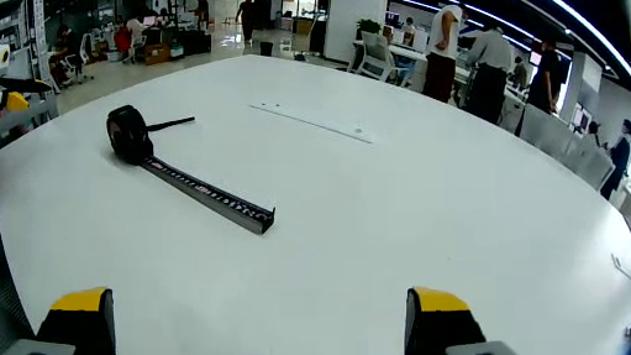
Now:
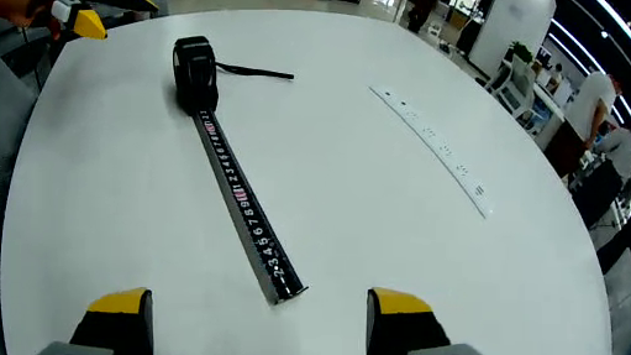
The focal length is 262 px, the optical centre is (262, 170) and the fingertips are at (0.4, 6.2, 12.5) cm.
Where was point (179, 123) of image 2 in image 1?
[132, 172]
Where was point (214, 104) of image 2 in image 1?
[151, 152]
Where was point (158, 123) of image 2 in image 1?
[116, 176]
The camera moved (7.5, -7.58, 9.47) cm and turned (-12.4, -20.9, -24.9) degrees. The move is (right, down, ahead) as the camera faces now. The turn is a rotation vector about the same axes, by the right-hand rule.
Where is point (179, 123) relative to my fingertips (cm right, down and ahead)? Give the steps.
In image 1: (132, 172)
Lens distortion: too large to triangulate
Estimated depth ≈ 30.1 cm
Right of the camera ≈ -10.0 cm
Down from the camera ≈ -5.8 cm
From the fingertips = (right, down, depth) − fingertips = (-10.0, -5.8, 30.1) − (0.4, 6.2, 12.5) = (-10.4, -12.0, 17.6) cm
Between the fingers? no
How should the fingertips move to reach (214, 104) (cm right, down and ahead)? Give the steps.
In image 1: (151, 152)
Lens distortion: too large to triangulate
Estimated depth ≈ 31.4 cm
Right of the camera ≈ -6.0 cm
Down from the camera ≈ -8.2 cm
From the fingertips = (right, down, depth) − fingertips = (-6.0, -8.2, 31.4) − (0.4, 6.2, 12.5) = (-6.4, -14.4, 18.9) cm
Between the fingers? no
